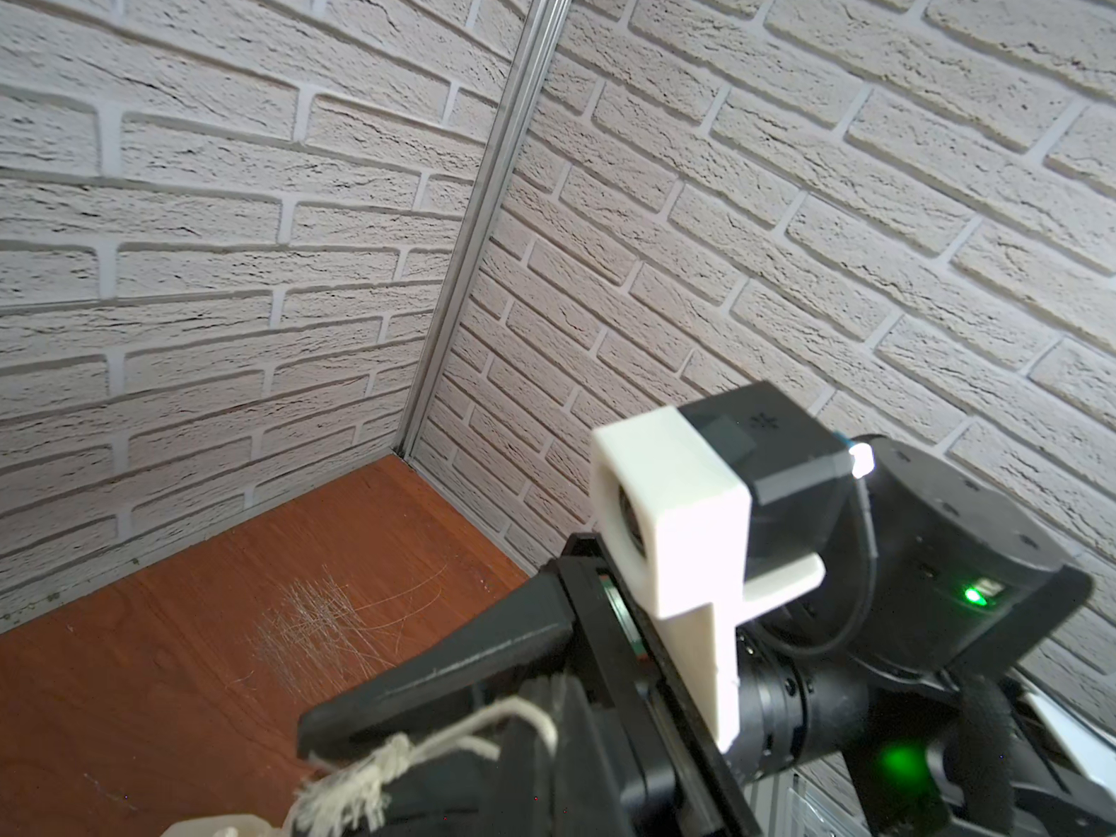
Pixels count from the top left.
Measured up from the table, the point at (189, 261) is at thirty-three centimetres.
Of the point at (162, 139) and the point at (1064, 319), the point at (1064, 319) is higher.
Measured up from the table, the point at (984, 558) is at fifty-three centimetres.
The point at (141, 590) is zero centimetres above the table.
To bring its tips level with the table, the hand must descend forty-eight centimetres.
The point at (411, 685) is forty-four centimetres above the table.
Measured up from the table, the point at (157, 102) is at forty-five centimetres.
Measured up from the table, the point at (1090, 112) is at seventy-four centimetres.
